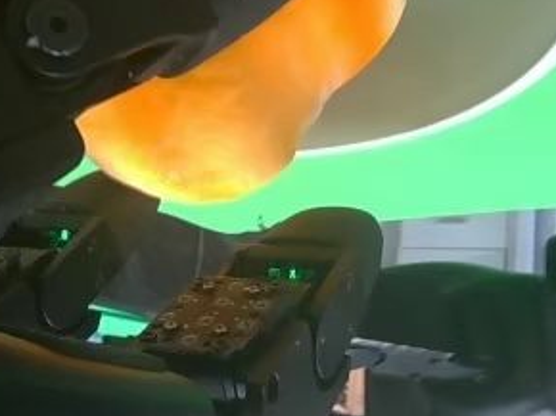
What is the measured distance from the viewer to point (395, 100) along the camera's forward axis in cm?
20.7

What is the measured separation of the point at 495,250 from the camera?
1942mm

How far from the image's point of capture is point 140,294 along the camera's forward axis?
1.06 metres

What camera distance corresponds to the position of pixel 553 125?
449 millimetres

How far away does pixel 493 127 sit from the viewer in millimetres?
463

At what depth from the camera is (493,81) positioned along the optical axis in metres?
0.18

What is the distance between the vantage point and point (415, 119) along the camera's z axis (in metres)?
0.20

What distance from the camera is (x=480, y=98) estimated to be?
188 mm
